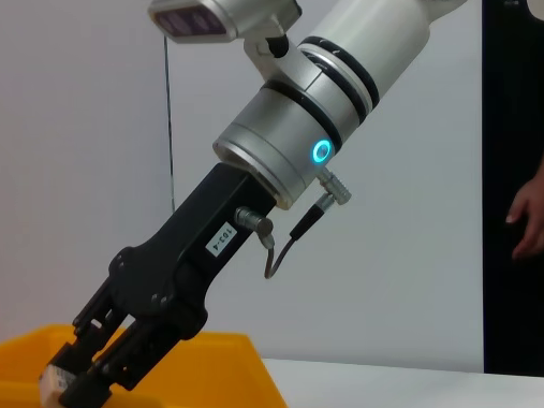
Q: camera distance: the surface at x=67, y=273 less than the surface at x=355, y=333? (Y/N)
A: Y
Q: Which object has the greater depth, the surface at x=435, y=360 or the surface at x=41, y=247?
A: surface at x=435, y=360
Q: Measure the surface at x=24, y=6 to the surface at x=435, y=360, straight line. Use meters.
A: 0.601
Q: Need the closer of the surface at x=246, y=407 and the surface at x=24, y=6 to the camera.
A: surface at x=246, y=407
